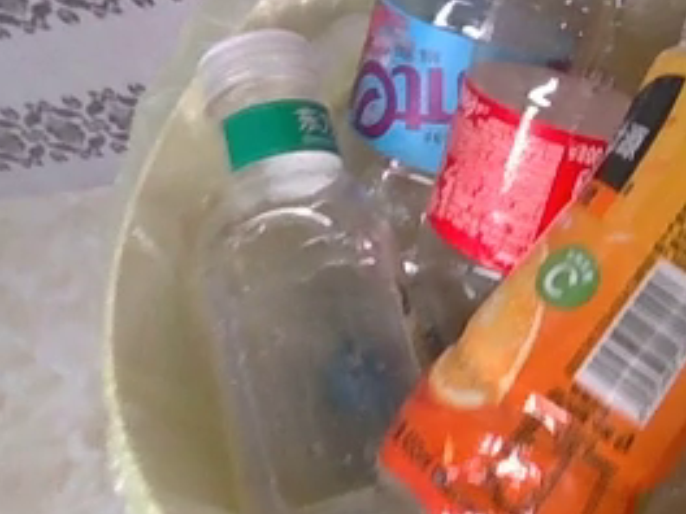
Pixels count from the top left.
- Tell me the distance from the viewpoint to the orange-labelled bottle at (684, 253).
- The camera is 8.8 inches from the orange-labelled bottle at (684, 253).
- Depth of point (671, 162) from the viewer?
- Point (671, 162) sits about 8.9 inches away.
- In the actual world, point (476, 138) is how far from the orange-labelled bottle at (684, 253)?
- approx 3.1 inches
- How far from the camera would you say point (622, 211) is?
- It's roughly 9.1 inches from the lens.
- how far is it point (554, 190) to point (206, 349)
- roughly 5.1 inches
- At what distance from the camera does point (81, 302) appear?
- It's about 30.8 inches away.
